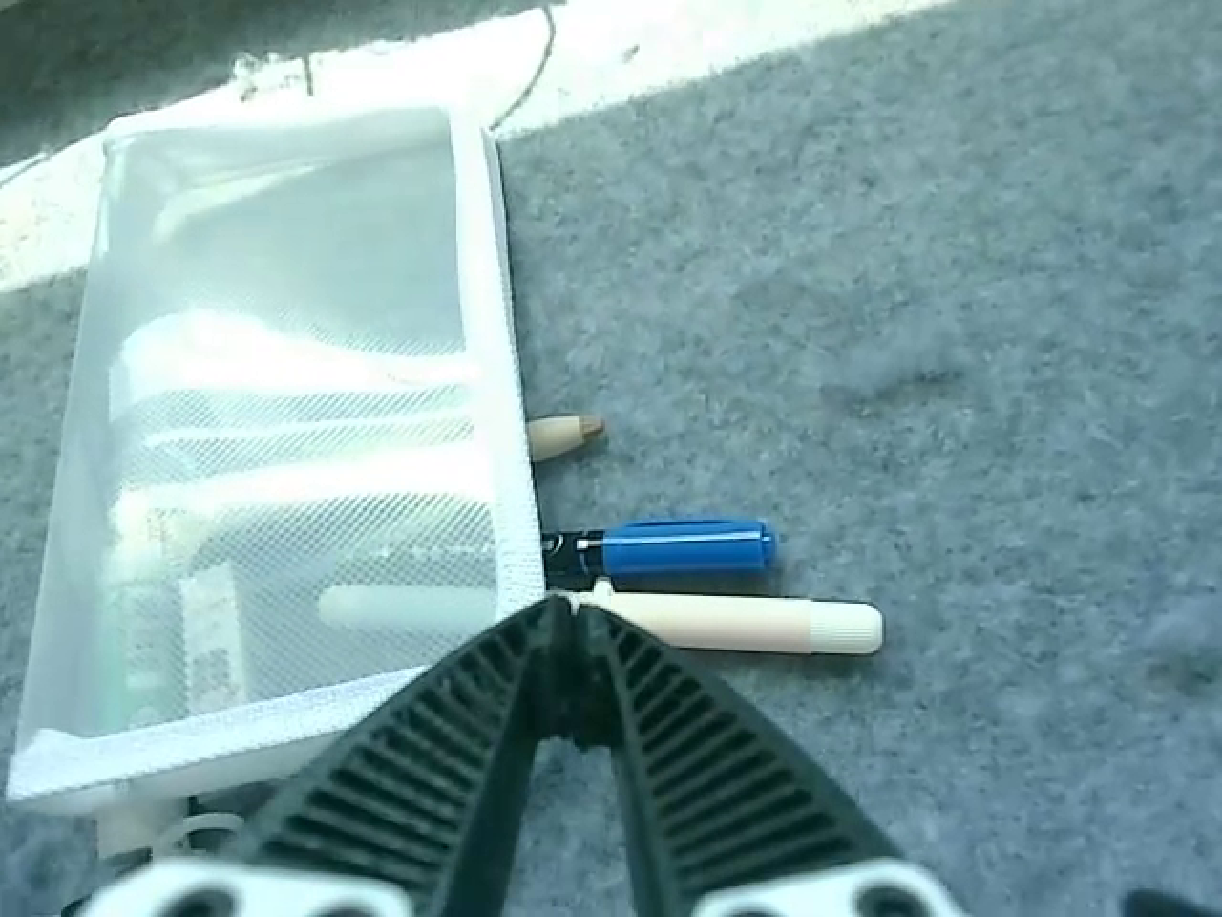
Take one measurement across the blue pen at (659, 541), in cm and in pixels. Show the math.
Real size ~ 1.3 cm
Opposite edges: (659, 520), (660, 574)
Size in pixels = sqrt((660 - 659)**2 + (574 - 520)**2) = 54 px
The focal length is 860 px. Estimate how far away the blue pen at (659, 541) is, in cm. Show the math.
Depth = focal length * real size / size in pixels = 860 * 1.3 / 54 = 20.7 cm
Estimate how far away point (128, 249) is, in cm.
29.6
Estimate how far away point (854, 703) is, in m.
0.188
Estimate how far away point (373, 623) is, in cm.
21.8
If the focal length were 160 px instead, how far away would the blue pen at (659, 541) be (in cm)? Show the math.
Depth = focal length * real size / size in pixels = 160 * 1.3 / 54 = 3.9 cm
